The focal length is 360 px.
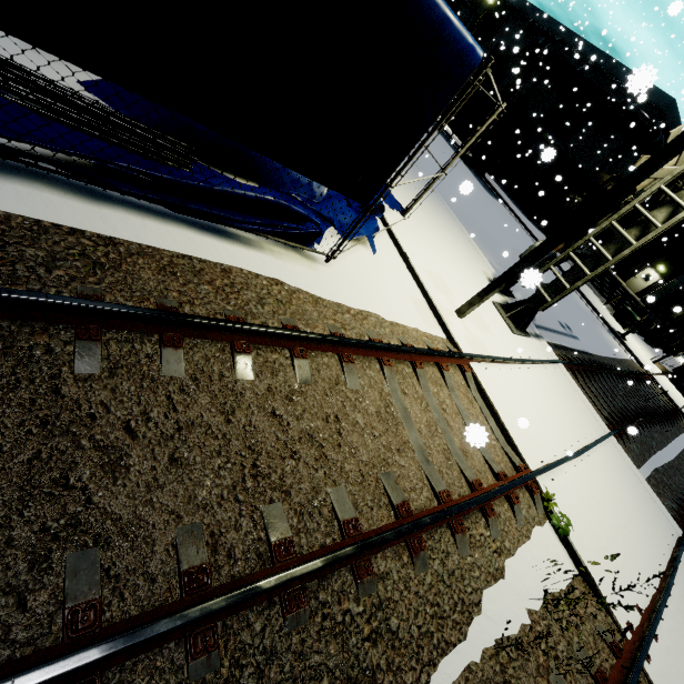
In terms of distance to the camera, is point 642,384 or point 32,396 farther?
point 642,384

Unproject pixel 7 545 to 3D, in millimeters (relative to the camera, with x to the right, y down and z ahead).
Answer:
(-1725, 1049, 1831)

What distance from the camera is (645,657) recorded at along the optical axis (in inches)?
169

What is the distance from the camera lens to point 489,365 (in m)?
6.93

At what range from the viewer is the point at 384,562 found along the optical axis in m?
3.12

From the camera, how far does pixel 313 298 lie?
193 inches

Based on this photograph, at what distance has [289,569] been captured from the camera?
2.40 m

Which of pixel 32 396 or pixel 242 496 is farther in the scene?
pixel 242 496

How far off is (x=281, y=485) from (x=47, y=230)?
2987 mm

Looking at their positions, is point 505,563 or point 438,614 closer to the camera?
point 438,614

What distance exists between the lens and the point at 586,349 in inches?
585

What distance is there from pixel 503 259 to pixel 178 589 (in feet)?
52.8

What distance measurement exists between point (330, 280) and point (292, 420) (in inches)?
107

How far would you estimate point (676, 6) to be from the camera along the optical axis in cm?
517

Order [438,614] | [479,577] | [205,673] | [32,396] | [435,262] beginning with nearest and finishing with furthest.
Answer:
[205,673]
[32,396]
[438,614]
[479,577]
[435,262]

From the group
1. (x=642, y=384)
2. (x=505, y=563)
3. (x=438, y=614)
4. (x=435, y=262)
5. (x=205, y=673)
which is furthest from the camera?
(x=642, y=384)

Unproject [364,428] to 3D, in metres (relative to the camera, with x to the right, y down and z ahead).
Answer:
(0.25, 0.95, 3.96)

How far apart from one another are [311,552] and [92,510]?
1.52m

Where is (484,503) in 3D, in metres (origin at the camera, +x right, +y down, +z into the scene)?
(1.75, 1.98, 4.38)

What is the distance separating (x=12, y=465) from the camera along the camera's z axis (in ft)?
6.61

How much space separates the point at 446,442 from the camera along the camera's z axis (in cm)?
479

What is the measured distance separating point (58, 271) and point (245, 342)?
1588mm

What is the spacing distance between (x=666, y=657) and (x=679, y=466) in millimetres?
10598
